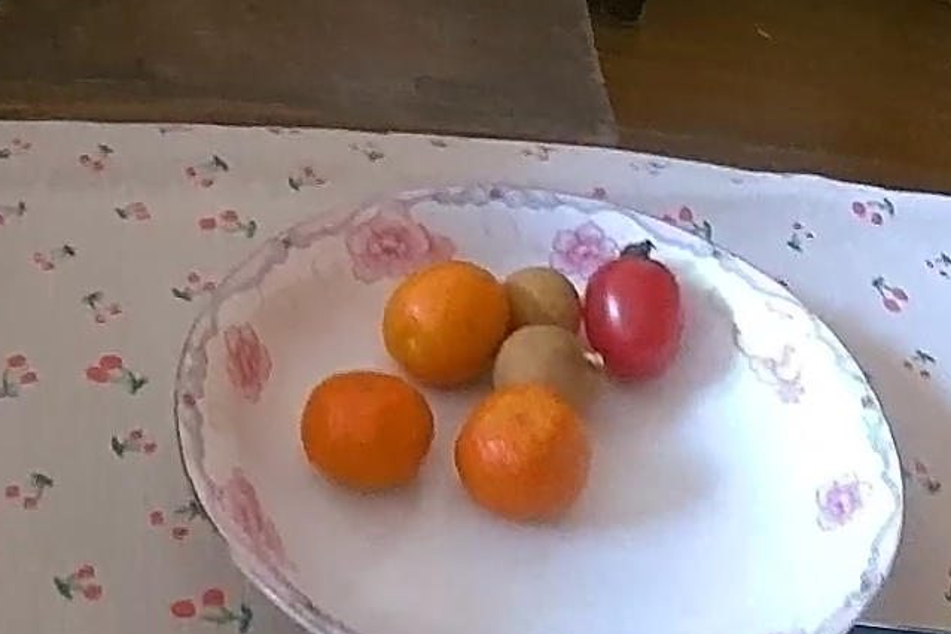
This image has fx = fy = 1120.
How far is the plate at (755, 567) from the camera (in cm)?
27.7
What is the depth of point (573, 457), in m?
0.276
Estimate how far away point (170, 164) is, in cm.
38.1
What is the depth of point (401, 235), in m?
0.332
